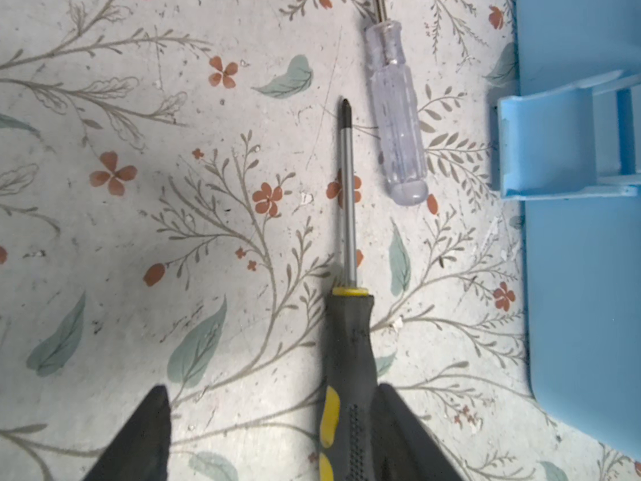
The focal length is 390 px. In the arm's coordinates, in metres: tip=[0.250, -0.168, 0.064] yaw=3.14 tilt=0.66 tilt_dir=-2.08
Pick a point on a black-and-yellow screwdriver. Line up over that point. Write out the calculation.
Black-and-yellow screwdriver: pixel (347, 474)
Where the gripper would land: (215, 348)
Gap right in the picture ≈ 0.041 m
Gap up in the picture ≈ -0.039 m
Picture right, in the arm's axes = (cos(yaw), sin(yaw)) = (cos(3.14), sin(3.14)) = (-1.000, 0.002)
Picture up, in the arm's axes = (-sin(yaw), cos(yaw)) = (-0.002, -1.000)
Move = gap right × picture right + gap up × picture up = 0.041 × (-1.000, 0.002) + (-0.039) × (-0.002, -1.000) = (-0.041, 0.039) m
New position = tip + move = (0.250, -0.168) + (-0.041, 0.039) = (0.209, -0.129) m
Distance to move = √((-0.041)² + 0.039²) = 0.057 m
Lined up to begin with (within 0.02 m)? 0.057 ≥ 0.02, so no
